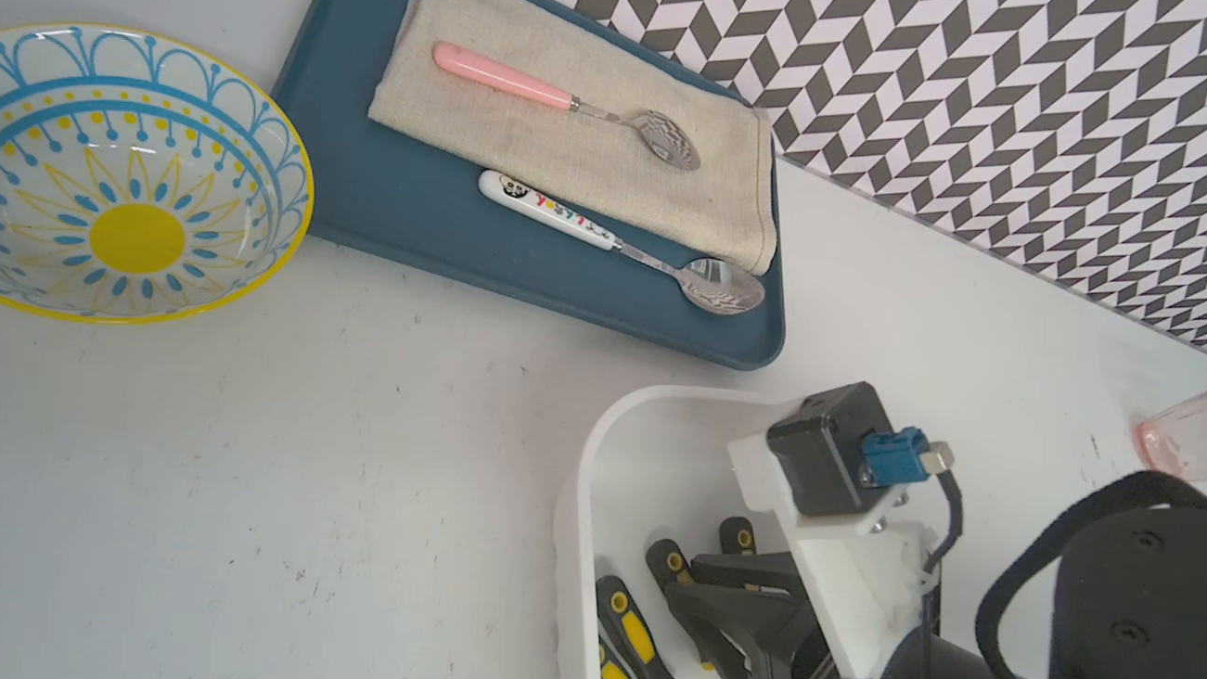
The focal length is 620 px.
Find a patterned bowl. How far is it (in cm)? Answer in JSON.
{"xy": [85, 172], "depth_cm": 27.0}
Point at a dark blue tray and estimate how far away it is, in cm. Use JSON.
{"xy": [401, 202], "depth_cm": 34.0}
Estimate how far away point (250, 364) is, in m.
0.28
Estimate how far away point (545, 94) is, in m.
0.39
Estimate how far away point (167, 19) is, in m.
0.33
